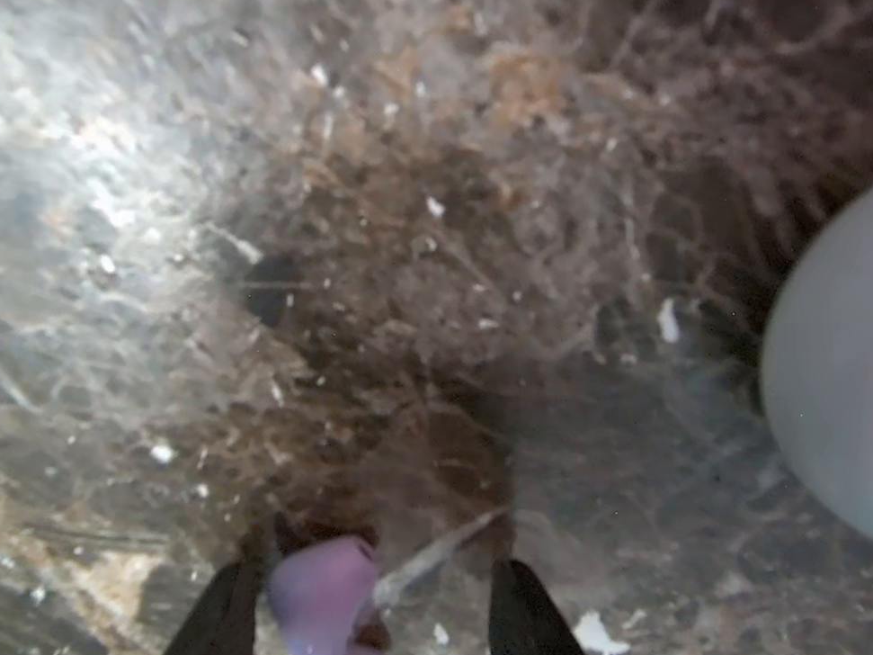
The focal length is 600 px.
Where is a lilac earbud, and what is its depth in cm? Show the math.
Position in the image: (323, 583)
Edge pixels: (279, 625), (371, 614)
Size in the image = √((371 − 279)² + (625 − 614)²) = 93 px
True size ≈ 1.4 cm
Depth = focal length × true size / size in the image = 600 × 1.4 / 93 = 9.0 cm
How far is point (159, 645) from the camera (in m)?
0.105
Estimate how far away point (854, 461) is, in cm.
6.8
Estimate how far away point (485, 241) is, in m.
0.076
